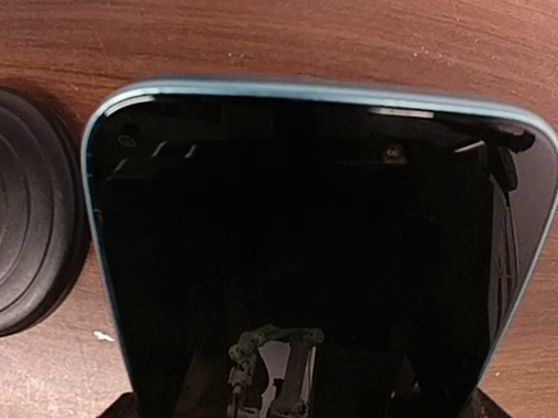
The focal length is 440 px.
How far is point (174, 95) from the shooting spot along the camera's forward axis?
0.05m

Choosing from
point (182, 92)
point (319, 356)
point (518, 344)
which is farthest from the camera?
point (518, 344)

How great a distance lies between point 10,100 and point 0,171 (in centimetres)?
3.2

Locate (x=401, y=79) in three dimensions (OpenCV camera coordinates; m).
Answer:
(0.056, -0.059, 0.189)

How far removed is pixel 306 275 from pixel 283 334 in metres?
0.01

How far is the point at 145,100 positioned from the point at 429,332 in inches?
2.36

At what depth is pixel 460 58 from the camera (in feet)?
0.63

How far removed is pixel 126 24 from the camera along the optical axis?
17.7 centimetres

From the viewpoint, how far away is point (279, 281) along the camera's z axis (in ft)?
0.23

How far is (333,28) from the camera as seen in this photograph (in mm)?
187

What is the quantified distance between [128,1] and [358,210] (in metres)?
0.17

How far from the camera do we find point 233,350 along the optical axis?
0.248 feet

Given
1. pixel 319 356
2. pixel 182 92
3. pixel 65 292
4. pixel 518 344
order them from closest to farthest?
pixel 182 92, pixel 319 356, pixel 65 292, pixel 518 344

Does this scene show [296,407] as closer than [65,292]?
Yes

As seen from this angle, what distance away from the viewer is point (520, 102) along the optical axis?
196 mm

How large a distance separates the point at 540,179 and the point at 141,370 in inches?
3.03

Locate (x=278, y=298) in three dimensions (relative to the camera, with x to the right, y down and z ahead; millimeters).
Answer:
(0, 15, 70)

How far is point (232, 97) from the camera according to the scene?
5.4 centimetres

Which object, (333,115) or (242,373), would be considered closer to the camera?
(333,115)

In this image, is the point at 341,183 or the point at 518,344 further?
the point at 518,344

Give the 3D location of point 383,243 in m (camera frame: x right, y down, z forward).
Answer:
(0.016, 0.005, 0.065)

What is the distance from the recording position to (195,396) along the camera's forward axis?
8.1cm

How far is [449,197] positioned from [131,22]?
171 mm
